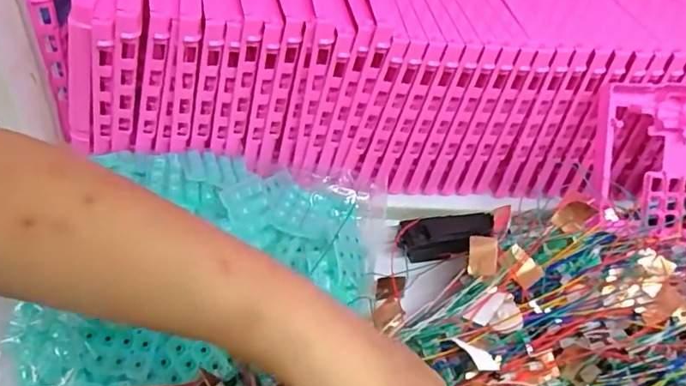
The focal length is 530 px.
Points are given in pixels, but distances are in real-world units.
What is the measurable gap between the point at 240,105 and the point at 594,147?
0.326 m

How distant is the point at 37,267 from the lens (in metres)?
0.226

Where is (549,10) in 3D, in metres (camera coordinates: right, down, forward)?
(0.211, -0.188, 0.549)

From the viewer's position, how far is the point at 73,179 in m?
0.230

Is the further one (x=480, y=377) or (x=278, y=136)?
(x=278, y=136)

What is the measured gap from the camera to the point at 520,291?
0.414 meters

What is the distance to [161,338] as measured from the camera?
380 millimetres

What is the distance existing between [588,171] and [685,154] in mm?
77

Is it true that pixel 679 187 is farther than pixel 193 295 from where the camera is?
Yes

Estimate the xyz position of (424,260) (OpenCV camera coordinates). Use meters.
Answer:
(0.075, 0.062, 0.501)

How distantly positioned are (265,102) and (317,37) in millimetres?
78

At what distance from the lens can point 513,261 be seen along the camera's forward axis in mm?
419

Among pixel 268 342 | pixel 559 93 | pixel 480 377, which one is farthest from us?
pixel 559 93

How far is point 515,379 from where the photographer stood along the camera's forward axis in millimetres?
376

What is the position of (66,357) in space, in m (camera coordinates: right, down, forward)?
(-0.191, 0.113, 0.356)

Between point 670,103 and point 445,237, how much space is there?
0.707 ft

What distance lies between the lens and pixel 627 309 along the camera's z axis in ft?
1.256

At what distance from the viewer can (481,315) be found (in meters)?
0.400

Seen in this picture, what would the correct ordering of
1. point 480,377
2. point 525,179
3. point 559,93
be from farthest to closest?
point 525,179 → point 559,93 → point 480,377

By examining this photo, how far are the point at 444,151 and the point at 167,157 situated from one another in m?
0.250

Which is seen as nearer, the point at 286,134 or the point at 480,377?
the point at 480,377

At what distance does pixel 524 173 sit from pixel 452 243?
0.106 meters

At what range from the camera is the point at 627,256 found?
0.408m
